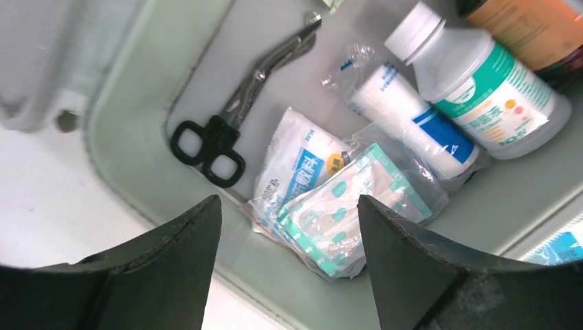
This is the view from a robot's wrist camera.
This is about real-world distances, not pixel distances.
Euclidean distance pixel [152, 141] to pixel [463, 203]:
0.222 meters
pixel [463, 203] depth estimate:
0.189 meters
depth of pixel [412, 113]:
0.175 meters
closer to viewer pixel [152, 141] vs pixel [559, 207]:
Pixel [559, 207]
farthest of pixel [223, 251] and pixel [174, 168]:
Pixel [174, 168]
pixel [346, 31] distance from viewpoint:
0.194 meters
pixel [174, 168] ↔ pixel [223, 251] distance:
0.081 meters
